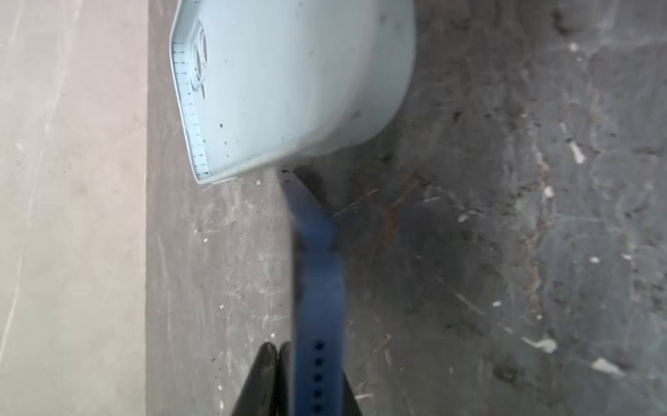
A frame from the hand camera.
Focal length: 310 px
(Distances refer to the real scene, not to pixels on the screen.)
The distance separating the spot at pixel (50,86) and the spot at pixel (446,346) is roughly 19.1 in.
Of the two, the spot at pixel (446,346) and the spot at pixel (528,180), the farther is the spot at pixel (446,346).
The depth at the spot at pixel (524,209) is 4.0 in.
